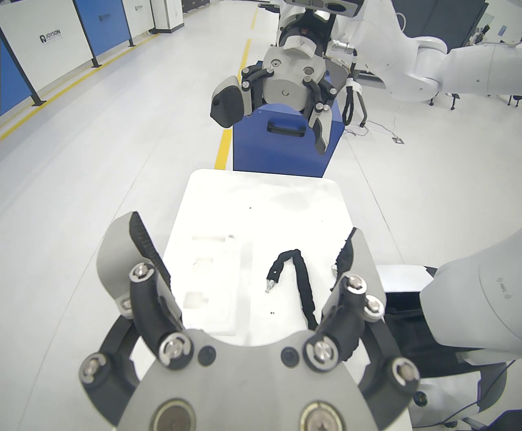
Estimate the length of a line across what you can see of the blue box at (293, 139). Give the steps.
Real size ~ 40.8 cm
Edges: (233, 141), (339, 138)
Size in pixels = sqrt((339 - 233)**2 + (141 - 138)**2) = 106 px
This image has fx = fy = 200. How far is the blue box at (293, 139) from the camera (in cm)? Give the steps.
Distance from the camera = focal length * real size / size in pixels = 200 * 40.8 / 106 = 77.0 cm
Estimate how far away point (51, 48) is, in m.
2.31
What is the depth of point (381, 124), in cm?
247.4
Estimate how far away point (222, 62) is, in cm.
337.5
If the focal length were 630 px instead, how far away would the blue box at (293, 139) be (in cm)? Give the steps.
Distance from the camera = focal length * real size / size in pixels = 630 * 40.8 / 106 = 242.5 cm
